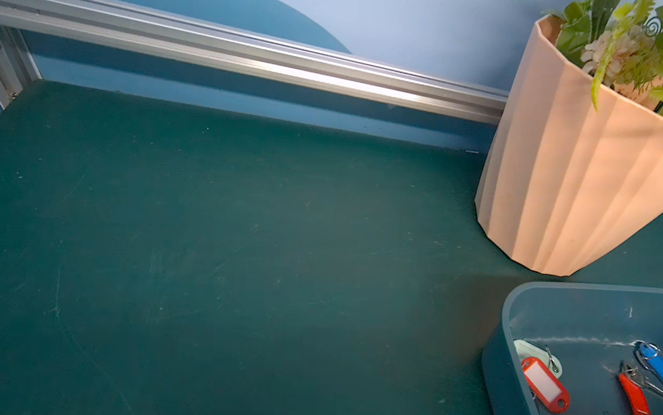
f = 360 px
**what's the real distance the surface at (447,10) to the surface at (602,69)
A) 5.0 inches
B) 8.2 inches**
B)

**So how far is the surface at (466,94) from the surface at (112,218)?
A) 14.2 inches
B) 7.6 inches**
A)

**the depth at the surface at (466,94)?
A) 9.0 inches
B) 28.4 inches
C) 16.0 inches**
C)

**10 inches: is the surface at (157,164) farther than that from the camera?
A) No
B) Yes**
B)

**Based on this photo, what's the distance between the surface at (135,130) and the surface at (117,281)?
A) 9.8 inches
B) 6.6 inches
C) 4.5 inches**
B)

